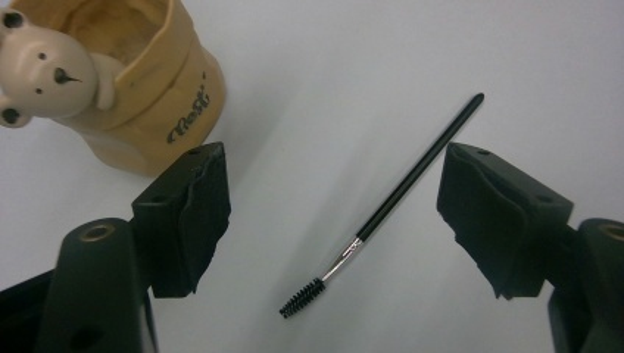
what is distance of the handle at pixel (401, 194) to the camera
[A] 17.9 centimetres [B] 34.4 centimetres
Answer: [A]
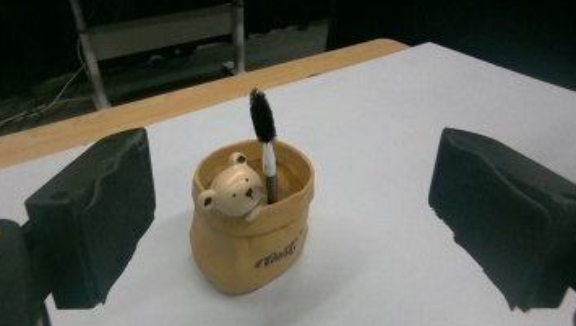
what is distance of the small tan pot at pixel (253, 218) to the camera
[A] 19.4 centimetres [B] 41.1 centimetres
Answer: [A]
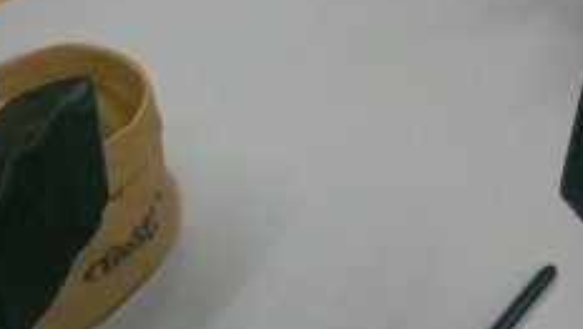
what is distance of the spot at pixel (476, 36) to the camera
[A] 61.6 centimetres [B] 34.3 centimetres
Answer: [B]
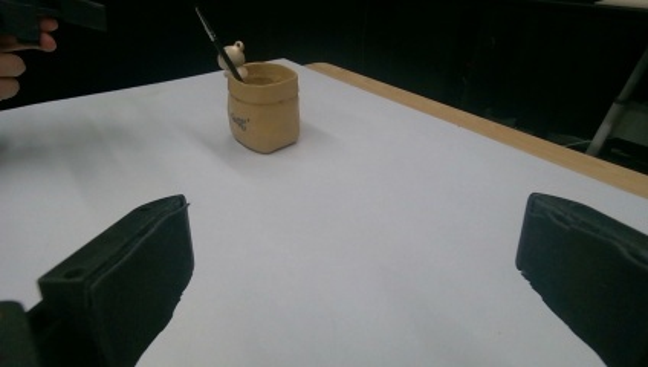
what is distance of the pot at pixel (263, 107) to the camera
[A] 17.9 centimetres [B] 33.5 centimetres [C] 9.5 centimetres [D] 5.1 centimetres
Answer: [B]
